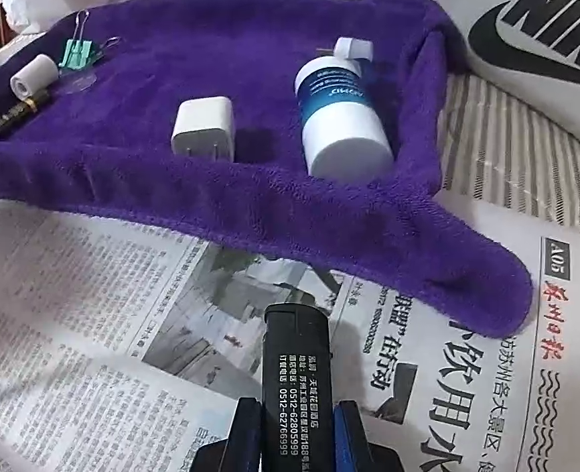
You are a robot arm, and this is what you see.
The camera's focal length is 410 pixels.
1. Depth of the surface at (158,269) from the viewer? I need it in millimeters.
about 170 millimetres
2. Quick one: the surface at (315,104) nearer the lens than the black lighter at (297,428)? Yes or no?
no
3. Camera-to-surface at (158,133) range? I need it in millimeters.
about 224 millimetres
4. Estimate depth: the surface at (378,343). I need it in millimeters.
about 143 millimetres
